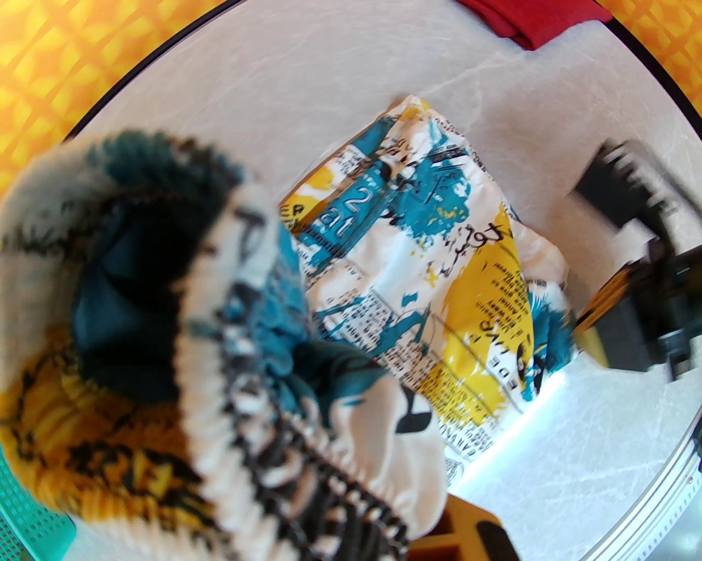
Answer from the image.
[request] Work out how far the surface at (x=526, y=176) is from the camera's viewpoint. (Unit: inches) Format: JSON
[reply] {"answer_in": 10.7}
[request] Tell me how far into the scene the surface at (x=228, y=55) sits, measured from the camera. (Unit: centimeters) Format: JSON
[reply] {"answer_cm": 28.1}
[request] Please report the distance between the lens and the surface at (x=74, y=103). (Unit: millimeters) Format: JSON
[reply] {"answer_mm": 264}
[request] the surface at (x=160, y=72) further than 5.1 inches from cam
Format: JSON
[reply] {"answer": true}
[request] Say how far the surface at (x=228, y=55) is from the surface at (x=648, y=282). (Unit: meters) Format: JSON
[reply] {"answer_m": 0.390}
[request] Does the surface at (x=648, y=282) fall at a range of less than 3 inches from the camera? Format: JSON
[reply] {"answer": false}
